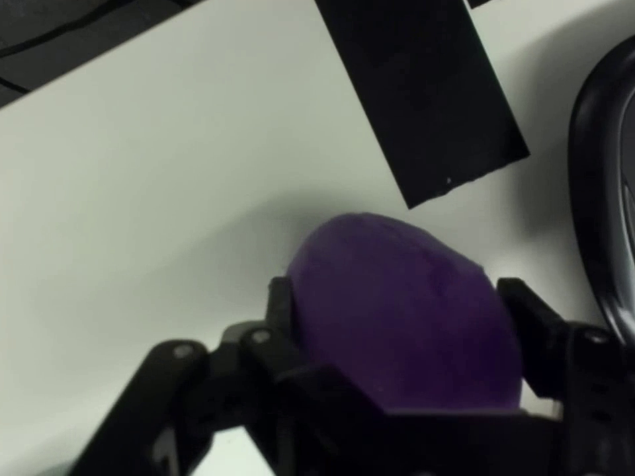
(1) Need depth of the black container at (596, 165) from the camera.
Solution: 161 millimeters
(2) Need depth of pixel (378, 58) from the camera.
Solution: 183 millimeters
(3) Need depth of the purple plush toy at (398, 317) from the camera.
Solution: 130 millimeters
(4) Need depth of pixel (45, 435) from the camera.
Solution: 199 millimeters
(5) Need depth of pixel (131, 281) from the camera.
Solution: 192 millimeters
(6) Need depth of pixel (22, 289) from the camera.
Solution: 192 millimeters
